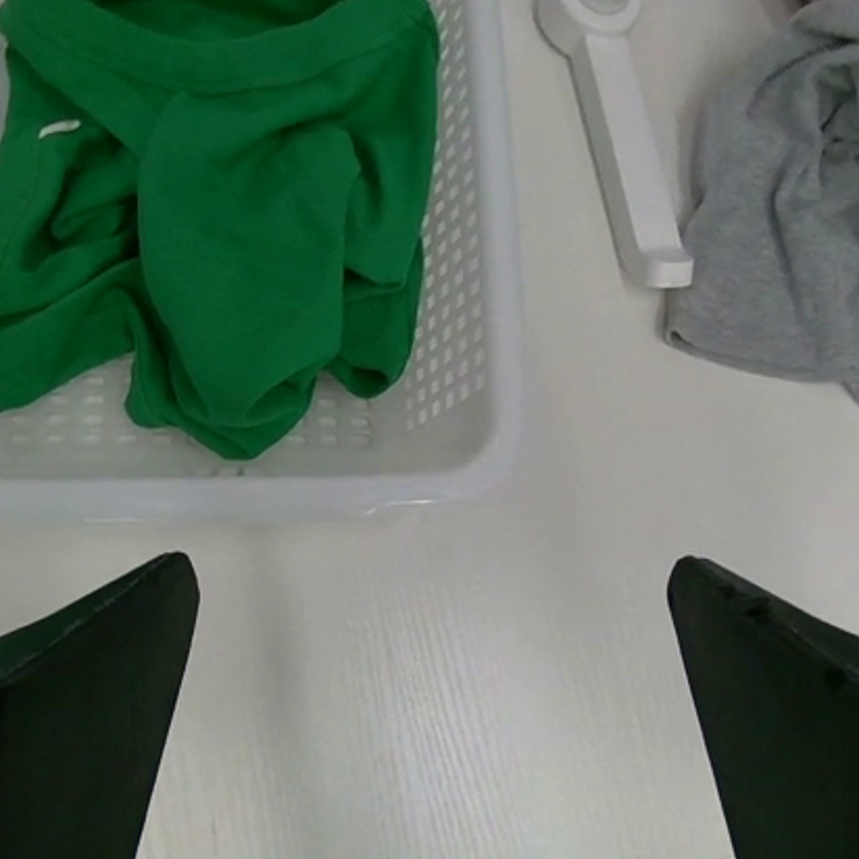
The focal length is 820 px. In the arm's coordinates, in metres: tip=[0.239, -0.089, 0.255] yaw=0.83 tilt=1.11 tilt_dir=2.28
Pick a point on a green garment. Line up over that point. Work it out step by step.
Green garment: at (203, 207)
Going straight down, the gripper lands at: (322, 625)
Gap right in the picture ≈ -0.063 m
Gap up in the picture ≈ 0.166 m
Picture right, in the arm's axes = (cos(yaw), sin(yaw)) = (cos(0.83), sin(0.83)) = (0.675, 0.738)
Picture up, in the arm's axes = (-sin(yaw), cos(yaw)) = (-0.738, 0.675)
Move = gap right * picture right + gap up * picture up = -0.063 * (0.675, 0.738) + 0.166 * (-0.738, 0.675) = (-0.165, 0.066) m
Goal = tip + move = (0.239, -0.089) + (-0.165, 0.066) = (0.074, -0.023) m
Length of the move = sqrt((-0.165)^2 + 0.066^2) = 0.178 m
Lined up to begin with (within 0.02 m)? 0.178 >= 0.02, so no
